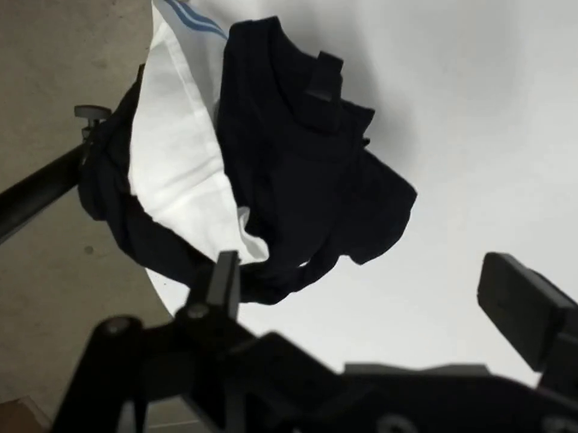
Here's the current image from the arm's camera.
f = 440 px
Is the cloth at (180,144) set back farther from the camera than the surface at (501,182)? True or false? false
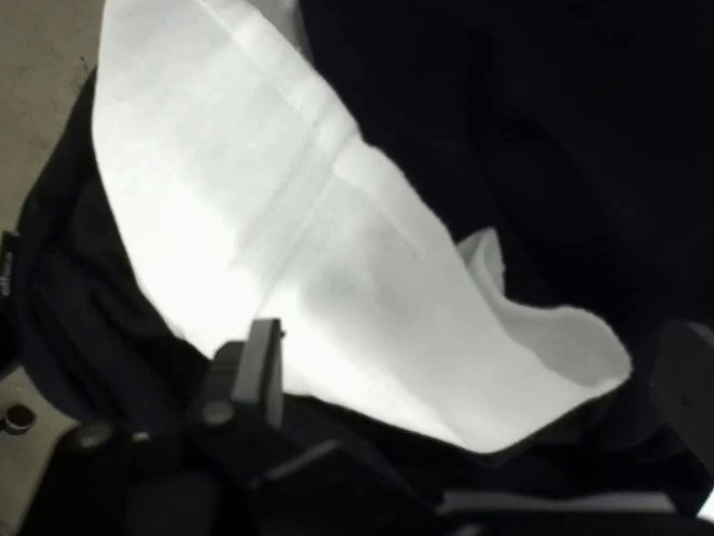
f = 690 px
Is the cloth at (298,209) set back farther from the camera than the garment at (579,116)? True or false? true
